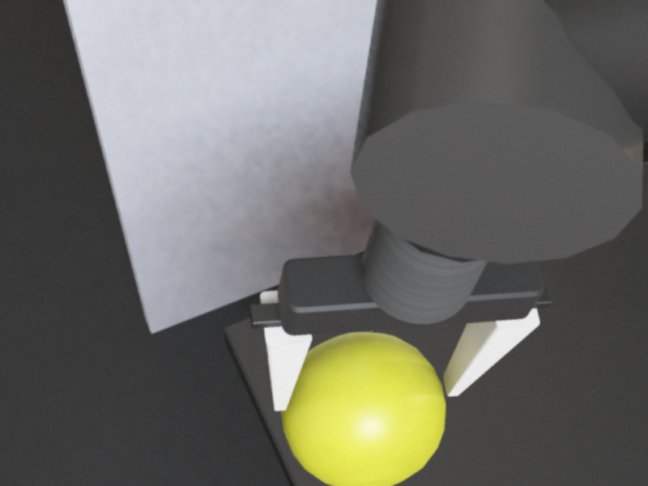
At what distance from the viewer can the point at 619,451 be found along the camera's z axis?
2.970ft

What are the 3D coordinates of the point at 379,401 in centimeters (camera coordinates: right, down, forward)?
(2.7, 7.6, 61.2)

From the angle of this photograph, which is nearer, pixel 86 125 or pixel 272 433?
pixel 272 433

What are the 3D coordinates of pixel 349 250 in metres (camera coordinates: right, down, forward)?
(0.033, 0.010, 1.664)

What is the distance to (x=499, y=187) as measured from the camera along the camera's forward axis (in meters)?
0.382

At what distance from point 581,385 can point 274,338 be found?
443 millimetres

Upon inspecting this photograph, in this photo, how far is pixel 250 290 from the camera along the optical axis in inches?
64.48

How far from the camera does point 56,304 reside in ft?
5.384

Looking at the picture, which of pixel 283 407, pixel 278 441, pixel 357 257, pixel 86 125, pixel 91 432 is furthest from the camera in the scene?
pixel 86 125

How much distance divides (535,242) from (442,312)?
0.111m

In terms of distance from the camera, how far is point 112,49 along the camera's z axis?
3.769 ft

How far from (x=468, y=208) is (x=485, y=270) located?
0.148 meters

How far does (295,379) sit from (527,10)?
270mm

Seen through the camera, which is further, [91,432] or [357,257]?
[91,432]

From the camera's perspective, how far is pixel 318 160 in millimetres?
1451

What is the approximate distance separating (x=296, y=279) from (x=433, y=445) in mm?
154

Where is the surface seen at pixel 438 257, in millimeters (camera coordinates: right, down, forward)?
(42, 6, 470)

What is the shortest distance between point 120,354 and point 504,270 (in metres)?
1.123

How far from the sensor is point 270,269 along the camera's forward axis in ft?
5.297

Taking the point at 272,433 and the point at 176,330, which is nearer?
the point at 272,433

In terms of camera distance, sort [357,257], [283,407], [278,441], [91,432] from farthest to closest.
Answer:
[91,432], [278,441], [283,407], [357,257]

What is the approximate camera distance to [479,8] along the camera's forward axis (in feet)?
1.198

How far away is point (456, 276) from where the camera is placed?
19.07 inches
